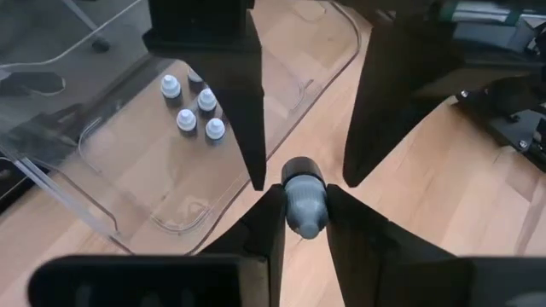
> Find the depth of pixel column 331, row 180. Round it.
About 13 inches.
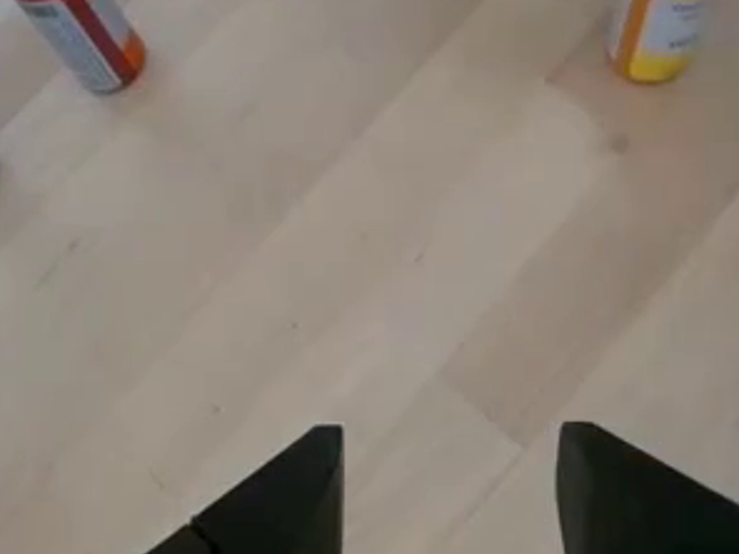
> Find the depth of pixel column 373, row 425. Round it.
About 13 inches.
